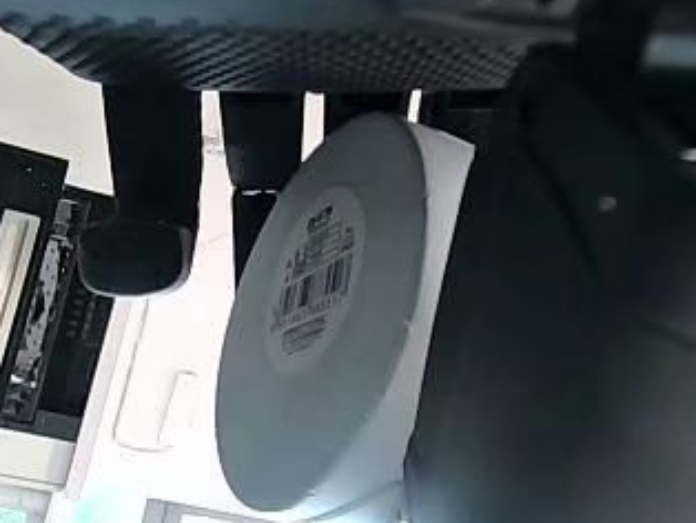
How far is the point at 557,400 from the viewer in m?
0.051

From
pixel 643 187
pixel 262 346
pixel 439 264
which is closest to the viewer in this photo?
pixel 643 187

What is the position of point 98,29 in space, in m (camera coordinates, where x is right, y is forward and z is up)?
(-0.030, 0.080, 0.028)

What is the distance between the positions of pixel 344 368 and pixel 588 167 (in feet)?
0.145

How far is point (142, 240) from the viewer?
0.435 ft

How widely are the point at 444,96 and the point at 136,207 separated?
6.5cm

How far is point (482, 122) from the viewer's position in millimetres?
116

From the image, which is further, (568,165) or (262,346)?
(262,346)

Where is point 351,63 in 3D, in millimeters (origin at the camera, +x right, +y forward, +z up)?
(1, 88, 26)

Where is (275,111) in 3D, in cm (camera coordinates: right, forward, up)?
(-1.5, 14.3, 3.2)

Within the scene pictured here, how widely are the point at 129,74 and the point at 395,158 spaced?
0.044m

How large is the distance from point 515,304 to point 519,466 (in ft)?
0.044

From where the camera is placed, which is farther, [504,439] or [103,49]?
[103,49]

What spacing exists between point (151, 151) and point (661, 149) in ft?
0.350

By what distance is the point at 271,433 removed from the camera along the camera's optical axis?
94 millimetres

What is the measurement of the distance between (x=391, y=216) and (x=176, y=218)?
6.5 cm

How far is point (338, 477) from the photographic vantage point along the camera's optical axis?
3.15 inches

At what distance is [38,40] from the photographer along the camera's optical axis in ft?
0.271

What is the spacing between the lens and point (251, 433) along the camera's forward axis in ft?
0.323

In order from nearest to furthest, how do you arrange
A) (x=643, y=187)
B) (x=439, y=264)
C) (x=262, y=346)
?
(x=643, y=187), (x=439, y=264), (x=262, y=346)

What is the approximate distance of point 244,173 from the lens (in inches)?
6.15

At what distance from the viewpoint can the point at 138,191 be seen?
0.441 feet
